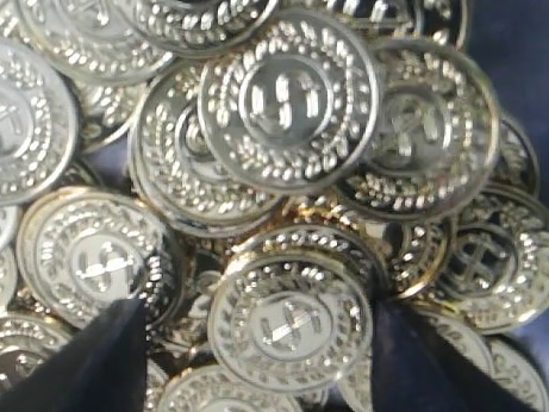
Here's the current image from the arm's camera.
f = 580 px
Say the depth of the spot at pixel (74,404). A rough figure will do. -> 8 cm
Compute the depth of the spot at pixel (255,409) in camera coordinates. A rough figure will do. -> 13 cm
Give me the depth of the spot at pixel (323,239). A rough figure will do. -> 12 cm
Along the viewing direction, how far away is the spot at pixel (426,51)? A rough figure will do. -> 11 cm
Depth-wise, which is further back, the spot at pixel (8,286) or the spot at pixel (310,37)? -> the spot at pixel (8,286)
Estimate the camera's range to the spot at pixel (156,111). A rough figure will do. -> 12 cm
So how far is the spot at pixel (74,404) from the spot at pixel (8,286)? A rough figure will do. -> 6 cm
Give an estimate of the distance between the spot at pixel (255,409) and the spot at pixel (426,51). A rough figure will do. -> 8 cm
